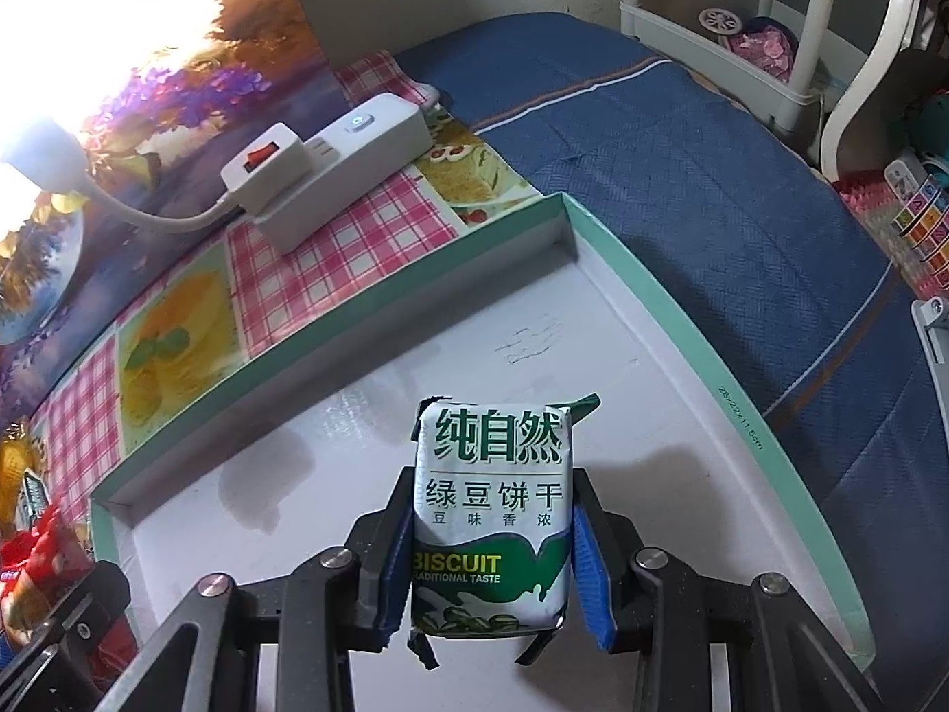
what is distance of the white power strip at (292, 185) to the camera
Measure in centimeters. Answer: 19.5
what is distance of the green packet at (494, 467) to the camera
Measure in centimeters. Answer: 10.1
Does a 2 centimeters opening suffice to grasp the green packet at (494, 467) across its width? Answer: No
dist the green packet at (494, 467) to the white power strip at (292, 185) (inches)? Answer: 7.4
